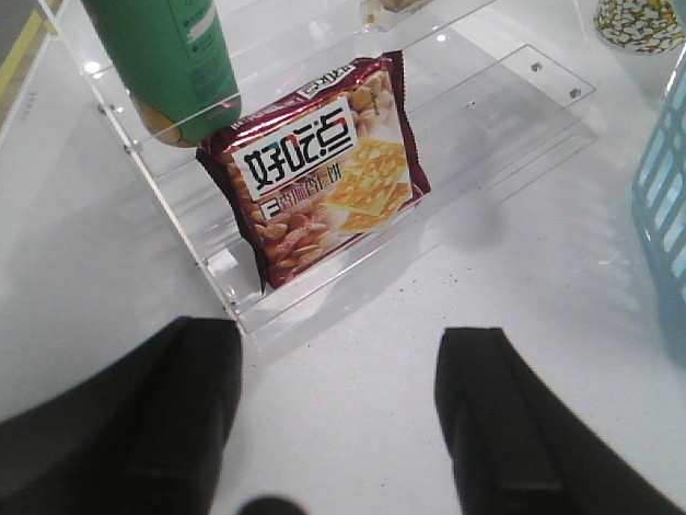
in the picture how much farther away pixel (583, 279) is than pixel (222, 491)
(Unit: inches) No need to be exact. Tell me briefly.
Relative to pixel (222, 491), pixel (583, 279) is further back by 2 inches.

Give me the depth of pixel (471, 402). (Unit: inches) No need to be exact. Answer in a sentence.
The distance between the camera and pixel (471, 402) comes out to 4 inches.

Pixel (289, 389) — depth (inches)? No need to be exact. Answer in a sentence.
From the viewpoint of this photo, pixel (289, 389) is 14 inches away.

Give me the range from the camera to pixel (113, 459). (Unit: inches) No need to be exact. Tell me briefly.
The camera sees pixel (113, 459) at a depth of 3 inches.

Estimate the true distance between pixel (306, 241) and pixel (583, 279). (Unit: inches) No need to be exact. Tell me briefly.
The distance from pixel (306, 241) to pixel (583, 279) is 8 inches.

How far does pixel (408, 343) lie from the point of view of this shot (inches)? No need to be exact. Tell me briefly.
Pixel (408, 343) lies at roughly 15 inches from the camera.

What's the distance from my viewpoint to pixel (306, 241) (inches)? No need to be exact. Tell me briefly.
The distance between the lens and pixel (306, 241) is 14 inches.

